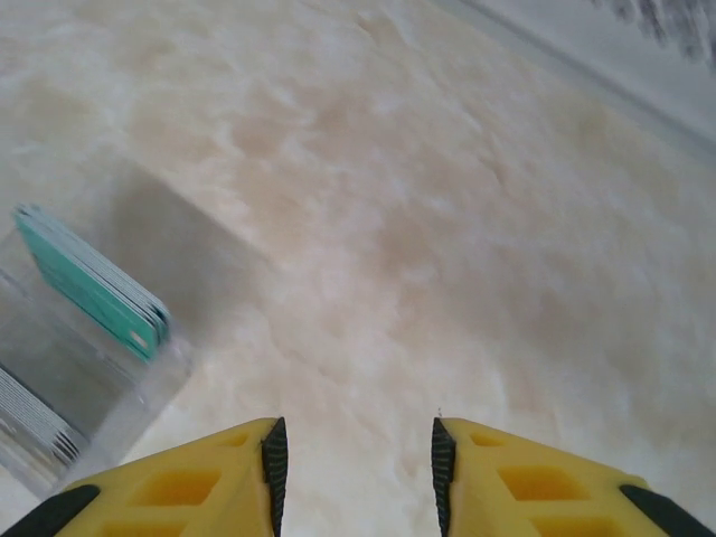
Q: Is the teal credit card on the left or right of the gripper as seen in the photo?
A: From what I can see, left.
Q: how far do I still have to push forward to be even with the teal credit card
A: Roughly 11.7 cm.
